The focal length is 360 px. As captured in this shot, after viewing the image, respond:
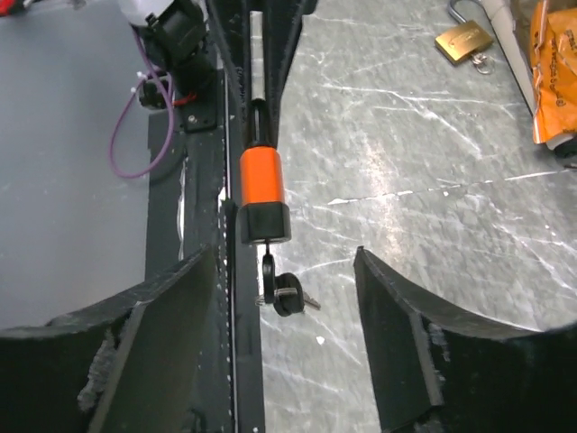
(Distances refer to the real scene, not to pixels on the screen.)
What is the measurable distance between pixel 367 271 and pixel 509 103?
0.49 meters

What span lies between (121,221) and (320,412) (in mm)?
375

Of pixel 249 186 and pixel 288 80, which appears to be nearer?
pixel 249 186

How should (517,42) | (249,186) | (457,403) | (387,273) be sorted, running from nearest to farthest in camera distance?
1. (457,403)
2. (387,273)
3. (249,186)
4. (517,42)

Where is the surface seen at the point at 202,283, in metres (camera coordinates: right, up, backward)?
(-0.035, -0.026, -0.135)

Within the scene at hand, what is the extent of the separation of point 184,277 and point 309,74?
0.51 meters

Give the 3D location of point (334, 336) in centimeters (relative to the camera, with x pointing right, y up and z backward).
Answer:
(4.6, -14.5, -42.0)

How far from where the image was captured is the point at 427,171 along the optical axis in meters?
0.47

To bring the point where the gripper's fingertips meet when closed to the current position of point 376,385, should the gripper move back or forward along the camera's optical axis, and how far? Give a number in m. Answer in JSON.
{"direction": "back", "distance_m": 0.038}

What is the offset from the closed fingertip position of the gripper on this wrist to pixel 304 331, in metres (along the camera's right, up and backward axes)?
(0.016, -0.123, -0.278)

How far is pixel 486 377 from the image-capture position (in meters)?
0.05

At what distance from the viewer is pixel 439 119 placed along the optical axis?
49.6cm

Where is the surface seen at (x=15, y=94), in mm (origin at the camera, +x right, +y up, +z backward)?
(-517, 222, -649)

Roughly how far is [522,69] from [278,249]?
408 mm

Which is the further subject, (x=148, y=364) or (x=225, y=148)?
(x=225, y=148)

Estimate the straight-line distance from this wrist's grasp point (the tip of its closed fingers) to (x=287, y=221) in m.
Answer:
0.02

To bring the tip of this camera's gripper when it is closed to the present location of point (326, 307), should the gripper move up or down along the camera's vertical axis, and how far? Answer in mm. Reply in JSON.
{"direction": "down", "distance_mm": 95}

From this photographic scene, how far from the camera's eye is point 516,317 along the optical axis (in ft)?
1.30

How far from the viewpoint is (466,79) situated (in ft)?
1.68

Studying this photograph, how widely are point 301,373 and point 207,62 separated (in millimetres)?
471

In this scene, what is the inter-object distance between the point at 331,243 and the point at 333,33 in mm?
356

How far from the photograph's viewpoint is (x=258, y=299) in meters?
0.45

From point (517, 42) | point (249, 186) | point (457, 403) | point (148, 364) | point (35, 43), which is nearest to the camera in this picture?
point (457, 403)

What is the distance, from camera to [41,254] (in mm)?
520

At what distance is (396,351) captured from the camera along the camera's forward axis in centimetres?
8.8

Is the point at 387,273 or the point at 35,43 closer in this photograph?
the point at 387,273

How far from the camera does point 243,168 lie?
16.0cm
